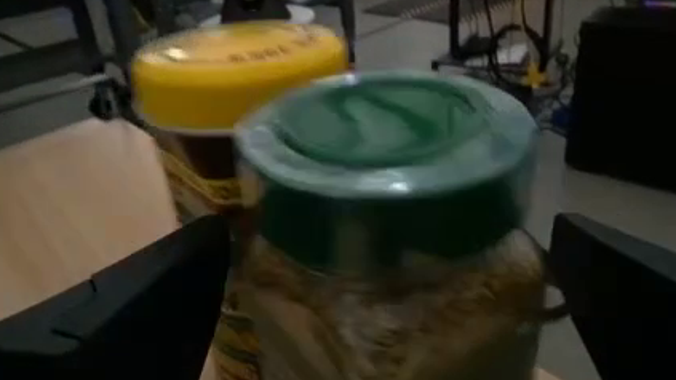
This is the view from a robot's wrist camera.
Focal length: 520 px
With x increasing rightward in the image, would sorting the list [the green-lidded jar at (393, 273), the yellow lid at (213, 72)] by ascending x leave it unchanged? No
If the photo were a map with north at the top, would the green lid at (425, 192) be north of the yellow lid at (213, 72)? No
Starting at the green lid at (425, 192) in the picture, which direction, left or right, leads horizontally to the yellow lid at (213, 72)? Left
